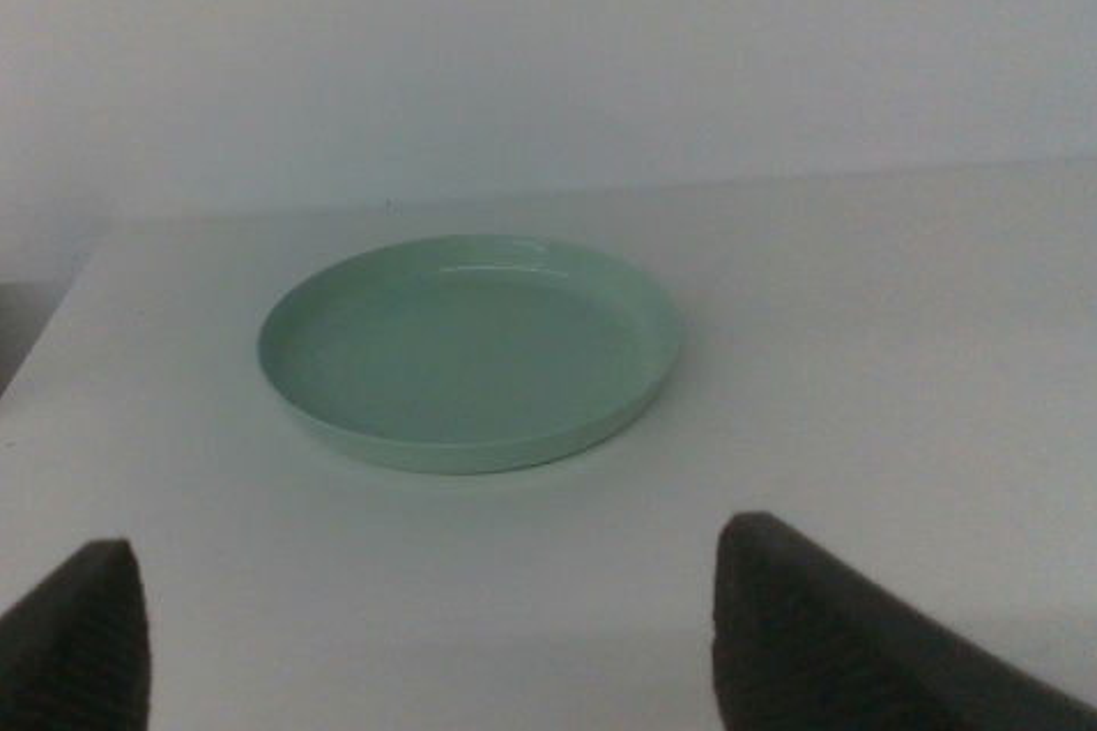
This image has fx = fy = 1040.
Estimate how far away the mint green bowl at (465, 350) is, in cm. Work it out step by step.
Actual size ~ 18.5 cm
Edges: (261, 354), (674, 354)
Apparent size = 674 - 261 = 413 px
Distance = focal length * actual size / apparent size = 1040 * 18.5 / 413 = 46.6 cm
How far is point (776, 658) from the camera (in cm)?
10.2
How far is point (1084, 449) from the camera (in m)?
0.389
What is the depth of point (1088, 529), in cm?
35.2
